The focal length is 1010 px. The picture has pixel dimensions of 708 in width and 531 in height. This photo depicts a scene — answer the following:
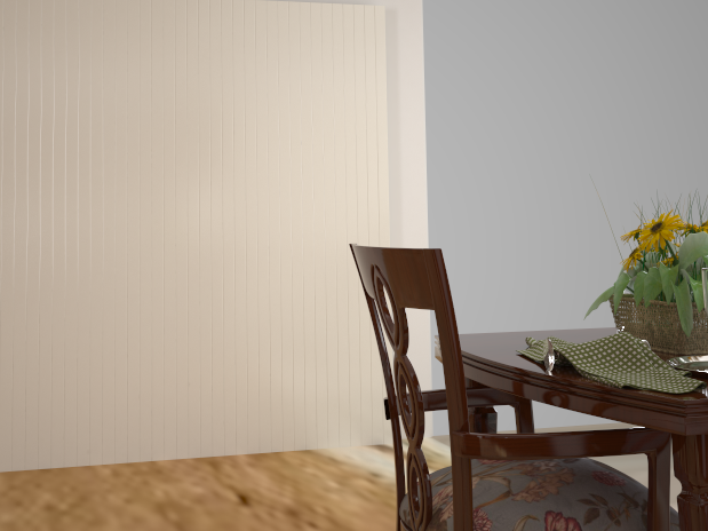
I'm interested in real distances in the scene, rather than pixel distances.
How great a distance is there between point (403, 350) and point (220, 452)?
9.64ft

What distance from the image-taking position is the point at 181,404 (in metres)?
4.28

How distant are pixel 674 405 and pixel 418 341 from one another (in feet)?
11.1

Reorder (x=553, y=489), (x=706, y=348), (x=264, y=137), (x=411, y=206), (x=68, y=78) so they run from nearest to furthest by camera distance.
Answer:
(x=553, y=489), (x=706, y=348), (x=68, y=78), (x=264, y=137), (x=411, y=206)

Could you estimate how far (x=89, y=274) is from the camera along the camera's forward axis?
13.5 ft

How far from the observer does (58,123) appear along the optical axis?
4.06 meters

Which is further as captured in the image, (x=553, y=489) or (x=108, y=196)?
(x=108, y=196)

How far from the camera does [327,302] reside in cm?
448

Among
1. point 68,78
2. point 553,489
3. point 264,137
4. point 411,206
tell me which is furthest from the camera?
point 411,206

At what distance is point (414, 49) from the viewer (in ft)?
15.3

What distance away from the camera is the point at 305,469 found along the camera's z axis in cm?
413

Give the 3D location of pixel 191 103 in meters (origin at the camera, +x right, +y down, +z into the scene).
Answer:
(-0.69, -0.69, 4.24)

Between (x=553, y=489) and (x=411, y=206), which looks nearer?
(x=553, y=489)

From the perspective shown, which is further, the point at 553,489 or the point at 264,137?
the point at 264,137

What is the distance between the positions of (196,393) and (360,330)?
77 cm

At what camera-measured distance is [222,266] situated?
4.32 metres

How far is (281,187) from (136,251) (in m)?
0.69

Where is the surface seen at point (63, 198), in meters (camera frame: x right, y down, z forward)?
(-1.19, -0.27, 4.08)

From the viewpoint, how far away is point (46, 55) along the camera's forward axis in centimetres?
403

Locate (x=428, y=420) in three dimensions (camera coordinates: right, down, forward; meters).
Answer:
(0.33, 0.69, 4.74)

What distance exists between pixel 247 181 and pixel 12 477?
1.51 metres

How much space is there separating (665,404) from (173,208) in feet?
10.3

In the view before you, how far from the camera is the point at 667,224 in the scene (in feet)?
5.61
